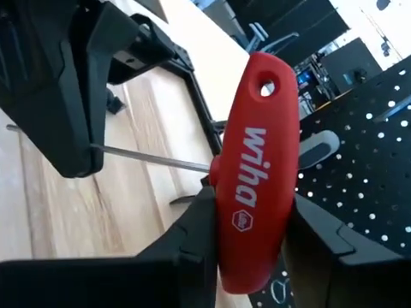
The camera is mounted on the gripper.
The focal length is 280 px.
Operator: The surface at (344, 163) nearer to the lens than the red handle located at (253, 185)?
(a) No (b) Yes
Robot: (a)
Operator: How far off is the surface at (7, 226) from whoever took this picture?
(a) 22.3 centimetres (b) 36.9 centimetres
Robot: (a)
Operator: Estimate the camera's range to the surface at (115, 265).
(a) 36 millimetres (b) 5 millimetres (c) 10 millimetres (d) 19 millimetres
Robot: (a)
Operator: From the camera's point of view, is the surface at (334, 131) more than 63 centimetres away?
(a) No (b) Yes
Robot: (a)
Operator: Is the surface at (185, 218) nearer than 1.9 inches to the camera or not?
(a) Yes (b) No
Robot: (b)
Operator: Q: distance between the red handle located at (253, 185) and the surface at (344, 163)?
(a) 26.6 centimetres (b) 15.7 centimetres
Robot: (a)
